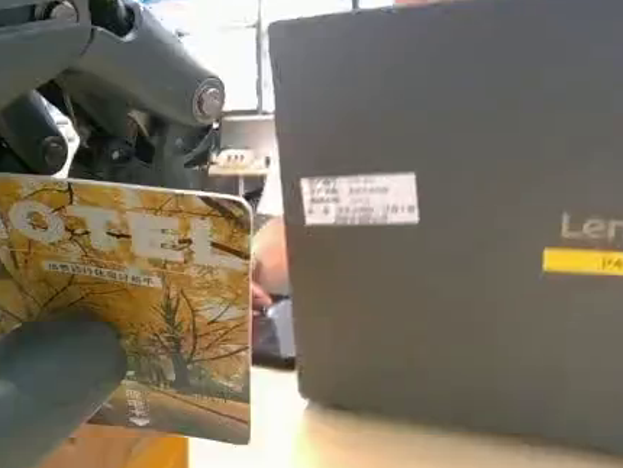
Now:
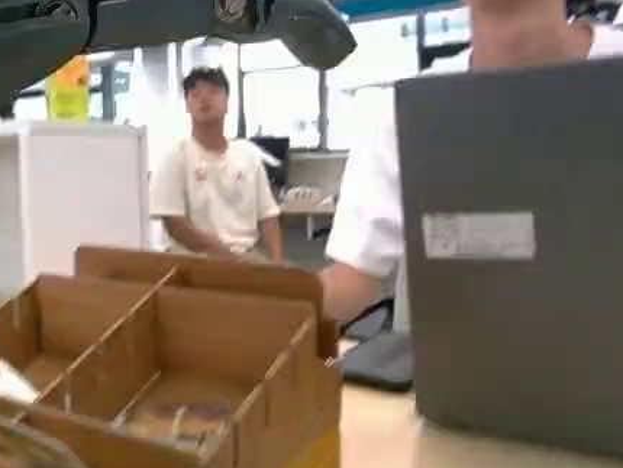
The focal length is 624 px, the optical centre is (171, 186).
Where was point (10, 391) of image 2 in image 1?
out of view
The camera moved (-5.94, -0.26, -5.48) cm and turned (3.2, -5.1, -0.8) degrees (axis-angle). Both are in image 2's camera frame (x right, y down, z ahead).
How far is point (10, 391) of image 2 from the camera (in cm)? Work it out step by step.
Same point in image 1: out of view, so can't triangulate
Depth ≈ 35.8 cm
